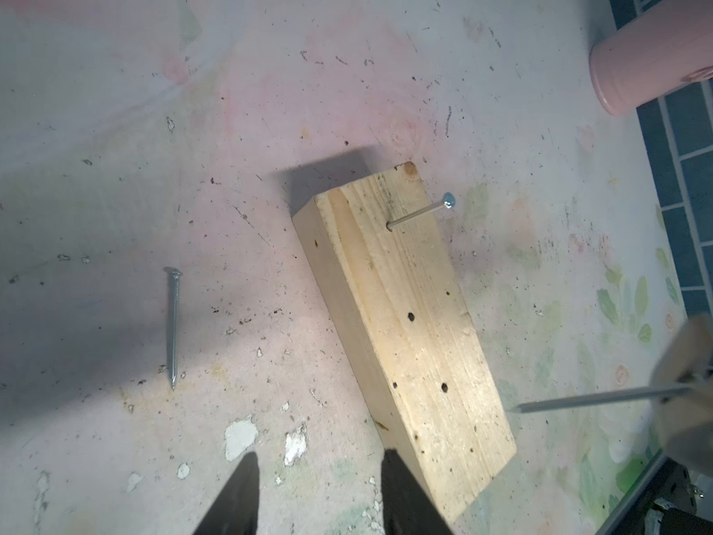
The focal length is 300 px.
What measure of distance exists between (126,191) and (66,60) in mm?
67

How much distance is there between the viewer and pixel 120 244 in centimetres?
14.3

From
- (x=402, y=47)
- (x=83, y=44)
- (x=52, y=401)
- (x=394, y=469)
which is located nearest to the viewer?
(x=394, y=469)

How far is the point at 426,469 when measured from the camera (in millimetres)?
176

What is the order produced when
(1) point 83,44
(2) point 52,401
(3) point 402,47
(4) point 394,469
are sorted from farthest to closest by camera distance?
(3) point 402,47 → (1) point 83,44 → (2) point 52,401 → (4) point 394,469

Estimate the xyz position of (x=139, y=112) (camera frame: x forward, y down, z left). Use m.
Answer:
(0.157, -0.080, 0.120)

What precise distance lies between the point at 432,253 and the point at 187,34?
195 mm

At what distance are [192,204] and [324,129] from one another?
10.6 cm

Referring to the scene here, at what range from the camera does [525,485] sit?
28.0cm

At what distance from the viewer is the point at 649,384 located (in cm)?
42.1

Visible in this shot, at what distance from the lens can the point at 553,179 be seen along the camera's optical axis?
36.4 cm

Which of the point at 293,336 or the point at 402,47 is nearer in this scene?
the point at 293,336

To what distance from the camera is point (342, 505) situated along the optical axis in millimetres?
186

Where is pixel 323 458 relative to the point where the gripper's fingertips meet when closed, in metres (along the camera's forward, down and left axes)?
(0.093, 0.059, 0.010)

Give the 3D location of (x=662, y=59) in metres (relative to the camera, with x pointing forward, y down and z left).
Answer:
(0.383, -0.209, -0.325)

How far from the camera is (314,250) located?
186 mm

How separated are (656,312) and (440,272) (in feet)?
1.417

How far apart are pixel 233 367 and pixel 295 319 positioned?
46mm

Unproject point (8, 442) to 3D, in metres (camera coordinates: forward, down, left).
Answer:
(0.110, 0.072, 0.155)

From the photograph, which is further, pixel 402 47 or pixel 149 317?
pixel 402 47

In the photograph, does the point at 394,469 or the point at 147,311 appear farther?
the point at 147,311

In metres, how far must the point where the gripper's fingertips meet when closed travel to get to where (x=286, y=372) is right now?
0.094

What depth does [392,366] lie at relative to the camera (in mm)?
173

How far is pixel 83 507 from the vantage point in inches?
4.73

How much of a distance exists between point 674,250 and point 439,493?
576 mm

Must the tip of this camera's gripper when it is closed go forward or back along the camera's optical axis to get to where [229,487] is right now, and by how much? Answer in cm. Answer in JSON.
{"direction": "back", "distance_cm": 1.9}

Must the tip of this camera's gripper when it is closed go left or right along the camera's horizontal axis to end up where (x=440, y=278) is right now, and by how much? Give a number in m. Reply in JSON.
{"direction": "right", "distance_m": 0.065}
